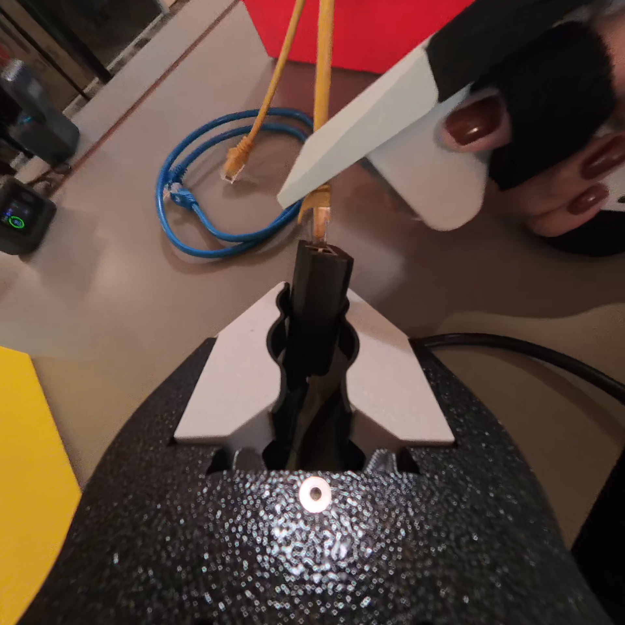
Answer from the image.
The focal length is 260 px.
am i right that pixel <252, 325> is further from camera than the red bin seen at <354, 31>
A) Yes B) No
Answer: B
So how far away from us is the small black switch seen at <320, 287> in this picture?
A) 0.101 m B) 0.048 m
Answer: A
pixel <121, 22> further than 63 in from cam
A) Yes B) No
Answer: A
